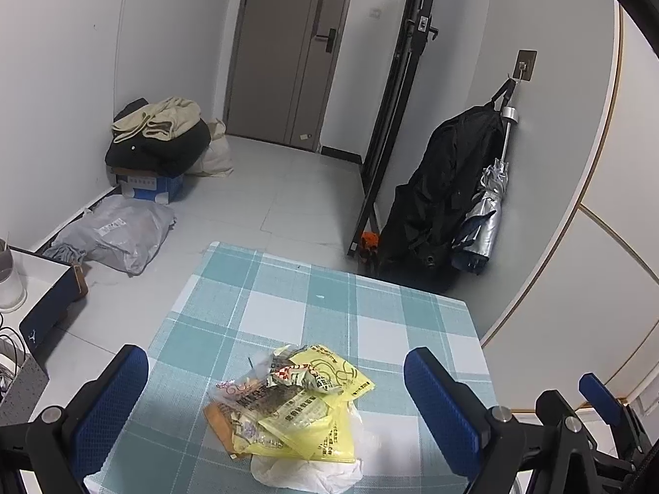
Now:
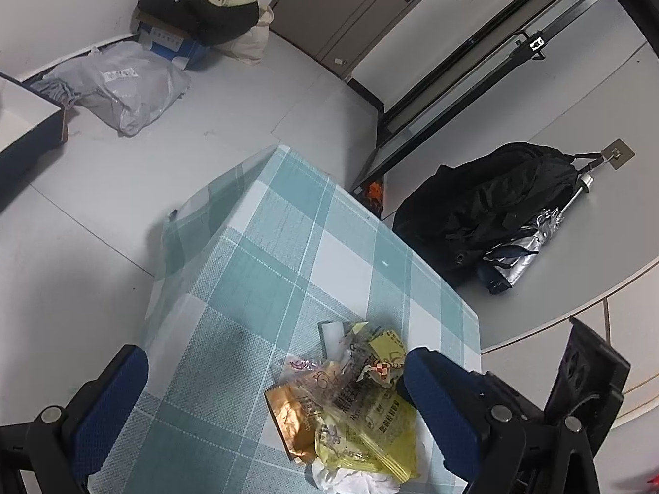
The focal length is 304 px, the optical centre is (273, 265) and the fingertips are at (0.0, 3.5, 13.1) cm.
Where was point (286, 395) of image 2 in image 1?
[216, 408]
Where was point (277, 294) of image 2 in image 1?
[211, 344]
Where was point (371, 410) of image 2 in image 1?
[282, 406]
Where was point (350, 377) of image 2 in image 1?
[262, 385]
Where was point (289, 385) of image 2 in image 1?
[216, 400]
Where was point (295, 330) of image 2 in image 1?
[227, 365]
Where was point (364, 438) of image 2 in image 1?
[265, 425]
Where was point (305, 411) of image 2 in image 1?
[226, 415]
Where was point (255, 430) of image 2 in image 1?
[197, 436]
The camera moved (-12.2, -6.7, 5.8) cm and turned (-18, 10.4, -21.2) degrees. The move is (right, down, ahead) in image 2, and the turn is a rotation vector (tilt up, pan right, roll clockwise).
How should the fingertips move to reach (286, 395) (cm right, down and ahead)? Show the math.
Match in image 1: (216, 408)
Lens distortion: too large to triangulate
Depth by eye ≈ 17.6 cm
Right of the camera ≈ 0.8 cm
Down from the camera ≈ 8.1 cm
From the fingertips = (right, down, depth) - fingertips = (0.8, 8.1, 17.6) - (0.0, 3.5, 13.1) = (0.8, 4.6, 4.5) cm
Between the fingers? no
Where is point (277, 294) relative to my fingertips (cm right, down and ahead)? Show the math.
Match in image 1: (211, 344)
Lens distortion: small
With the camera's turn undone = (211, 344) rotated by (18, -10.4, 21.2) degrees = (145, 211)
Disparity in x = 145 - 277 = -132 px
Pixels from centre = 145 - 273 = -128 px
Depth = (focal length · move right - pixels from centre · move ahead) / disparity = (304 · (-12.2) - (-128) · 5.8) / (-132) = (-3708.8 - (-742.4)) / (-132) = -2966.4 / (-132) = 22.5 cm
Right of the camera = (x - centre x) · depth / focal length = (277 - 273) · 22.5 / 304 = 0.3 cm
Down from the camera = (y - centre y) · depth / focal length = (294 - 265) · 22.5 / 304 = 2.1 cm
From the fingertips = (right, down, depth) - fingertips = (0.3, 2.1, 22.5) - (0.0, 3.5, 13.1) = (0.3, -1.4, 9.4) cm
Between the fingers? no
